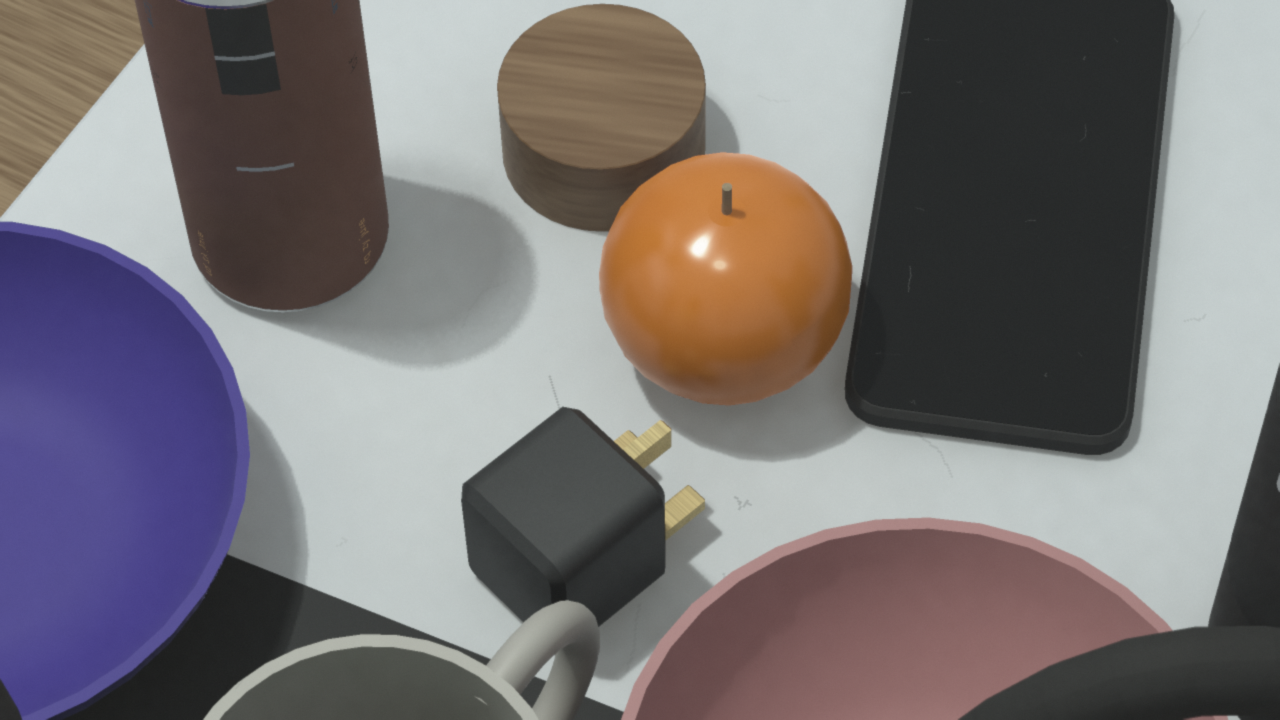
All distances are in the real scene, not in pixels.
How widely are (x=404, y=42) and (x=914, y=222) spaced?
154mm

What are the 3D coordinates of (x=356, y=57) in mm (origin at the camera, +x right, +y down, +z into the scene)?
(-69, -74, 794)

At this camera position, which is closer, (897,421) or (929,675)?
(929,675)

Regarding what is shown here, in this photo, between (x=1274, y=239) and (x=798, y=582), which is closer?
(x=798, y=582)

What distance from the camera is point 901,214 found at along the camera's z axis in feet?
2.830

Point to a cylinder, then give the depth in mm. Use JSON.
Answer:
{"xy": [597, 110], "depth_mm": 857}

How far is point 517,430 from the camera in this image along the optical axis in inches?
32.97

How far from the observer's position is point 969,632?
77.5 centimetres

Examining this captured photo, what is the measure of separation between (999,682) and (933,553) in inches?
1.48

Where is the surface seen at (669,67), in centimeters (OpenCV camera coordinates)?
(0.8, -7.7, 86.5)

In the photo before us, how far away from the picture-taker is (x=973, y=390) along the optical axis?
832mm

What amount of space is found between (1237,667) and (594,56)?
0.545 meters

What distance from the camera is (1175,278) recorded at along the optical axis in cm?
86.0

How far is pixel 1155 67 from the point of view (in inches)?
34.97

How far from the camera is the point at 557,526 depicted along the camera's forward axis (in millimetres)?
773

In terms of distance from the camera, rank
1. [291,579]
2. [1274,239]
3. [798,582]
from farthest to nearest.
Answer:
[1274,239] → [291,579] → [798,582]

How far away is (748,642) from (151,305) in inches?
6.98

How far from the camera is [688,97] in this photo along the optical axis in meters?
0.859
